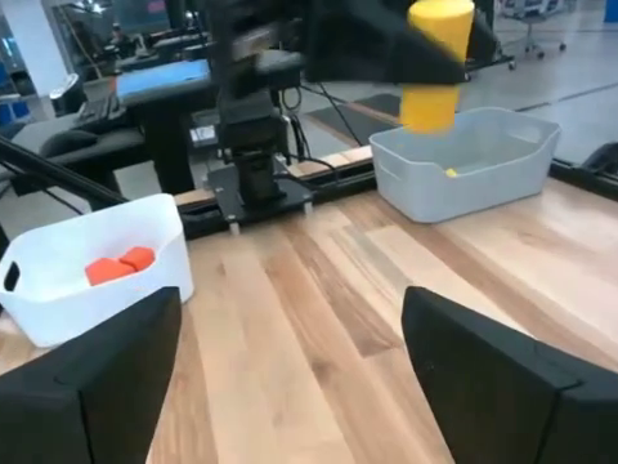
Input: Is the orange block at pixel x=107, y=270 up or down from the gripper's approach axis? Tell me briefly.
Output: Go down.
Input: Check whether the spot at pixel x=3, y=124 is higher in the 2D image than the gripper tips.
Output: Yes.
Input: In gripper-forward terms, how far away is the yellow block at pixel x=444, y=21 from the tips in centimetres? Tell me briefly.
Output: The yellow block at pixel x=444, y=21 is 12.2 centimeters ahead.
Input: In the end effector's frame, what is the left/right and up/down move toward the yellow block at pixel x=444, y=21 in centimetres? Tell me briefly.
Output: 7.9 centimeters to the right and 8.1 centimeters up, roughly.
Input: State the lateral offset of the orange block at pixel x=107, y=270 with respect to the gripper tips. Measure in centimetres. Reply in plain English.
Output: 18.2 centimeters to the left to line up with the orange block at pixel x=107, y=270.
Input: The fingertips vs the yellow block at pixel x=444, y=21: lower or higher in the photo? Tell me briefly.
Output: In the photo, the fingertips appear lower than the yellow block at pixel x=444, y=21.
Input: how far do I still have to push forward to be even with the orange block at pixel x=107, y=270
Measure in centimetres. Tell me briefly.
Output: It's 34.5 centimeters.
